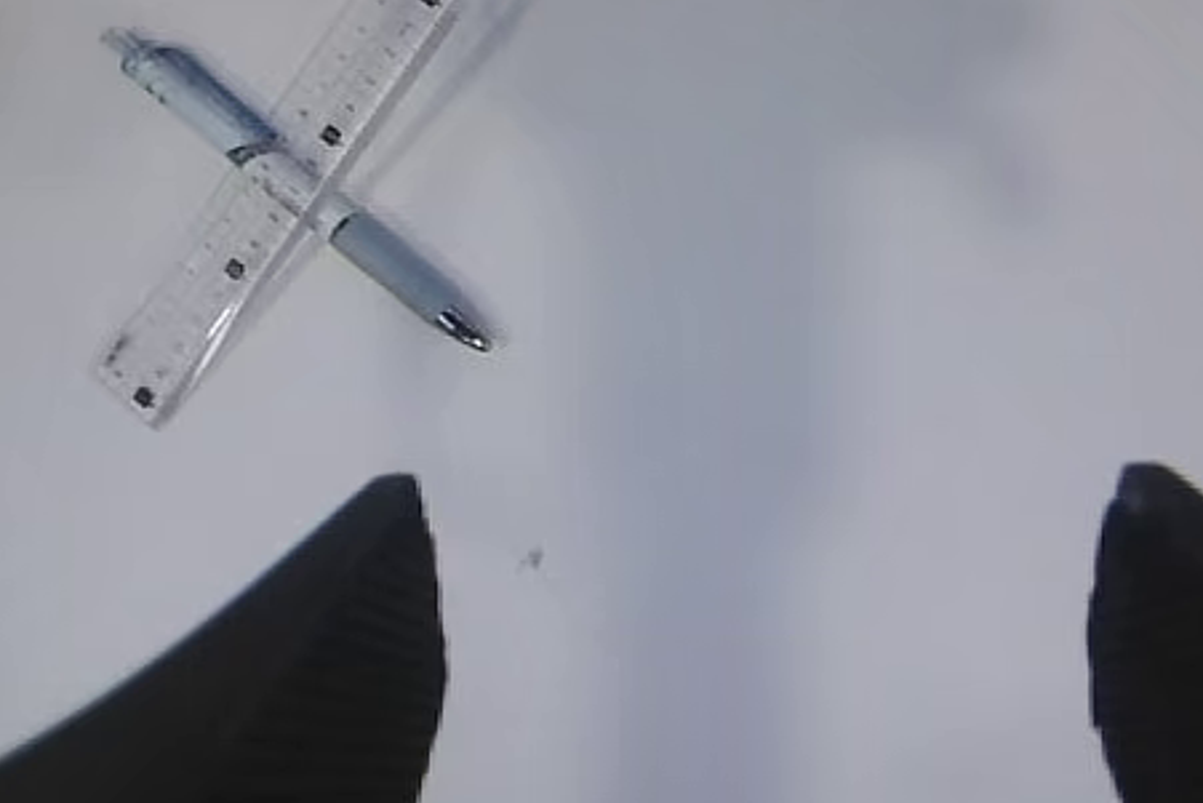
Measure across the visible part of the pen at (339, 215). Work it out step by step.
Real size ~ 14.9 cm
Edges: (118, 29), (490, 342)
Size in the image = sqrt((490 - 118)**2 + (342 - 29)**2) = 486 px
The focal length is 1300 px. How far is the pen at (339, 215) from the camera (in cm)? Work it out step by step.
Distance from the camera = focal length * real size / size in the image = 1300 * 14.9 / 486 = 39.9 cm
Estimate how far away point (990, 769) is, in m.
0.356
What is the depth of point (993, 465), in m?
0.358
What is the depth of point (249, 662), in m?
0.085
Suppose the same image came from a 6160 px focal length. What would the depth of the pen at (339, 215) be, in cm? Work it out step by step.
Distance from the camera = focal length * real size / size in the image = 6160 * 14.9 / 486 = 188.9 cm
